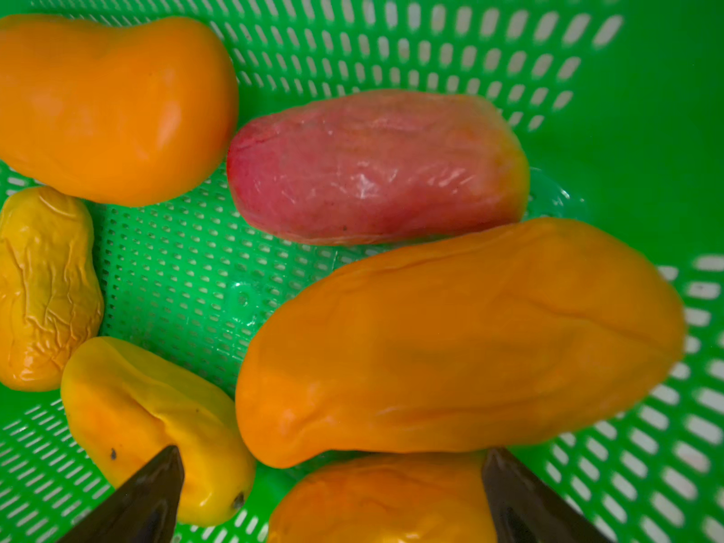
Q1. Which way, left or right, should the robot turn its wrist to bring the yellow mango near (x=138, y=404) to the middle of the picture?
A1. Left.

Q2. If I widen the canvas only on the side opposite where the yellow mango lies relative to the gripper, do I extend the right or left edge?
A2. Right.

